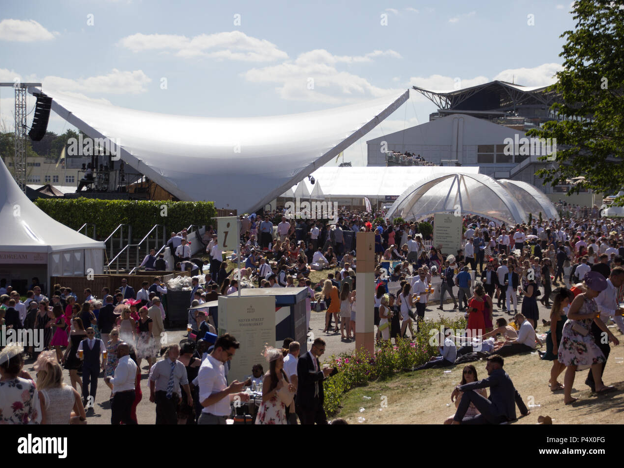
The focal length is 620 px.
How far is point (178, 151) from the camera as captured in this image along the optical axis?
103 ft

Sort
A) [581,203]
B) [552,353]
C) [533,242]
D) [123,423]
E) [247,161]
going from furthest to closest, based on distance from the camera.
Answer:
[581,203], [247,161], [533,242], [552,353], [123,423]

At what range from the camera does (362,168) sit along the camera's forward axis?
54318 millimetres

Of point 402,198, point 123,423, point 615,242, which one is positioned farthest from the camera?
point 402,198

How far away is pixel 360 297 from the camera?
11.3 meters

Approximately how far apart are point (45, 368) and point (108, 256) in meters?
18.1

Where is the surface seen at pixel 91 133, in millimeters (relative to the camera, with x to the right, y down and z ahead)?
(-10173, -4614, 28613)

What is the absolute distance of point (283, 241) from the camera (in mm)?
23639

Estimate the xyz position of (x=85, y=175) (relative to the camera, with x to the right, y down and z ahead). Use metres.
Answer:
(-11.44, -2.98, 31.41)

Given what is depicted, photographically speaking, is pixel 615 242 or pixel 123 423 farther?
pixel 615 242

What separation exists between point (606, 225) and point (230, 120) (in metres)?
25.7

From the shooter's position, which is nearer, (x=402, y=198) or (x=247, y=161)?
(x=247, y=161)

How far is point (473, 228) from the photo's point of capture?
25008 millimetres

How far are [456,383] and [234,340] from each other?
4.95m

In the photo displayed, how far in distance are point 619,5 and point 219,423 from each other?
30.0 ft

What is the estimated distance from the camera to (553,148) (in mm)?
58402

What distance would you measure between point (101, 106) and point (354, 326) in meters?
30.5

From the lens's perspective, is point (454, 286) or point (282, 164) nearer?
point (454, 286)

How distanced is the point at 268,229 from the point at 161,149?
10.0 m

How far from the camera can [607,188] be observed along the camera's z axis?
430 inches

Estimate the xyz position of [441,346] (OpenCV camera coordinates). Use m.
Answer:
(2.41, 2.10, 11.60)

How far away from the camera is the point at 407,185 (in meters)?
50.4
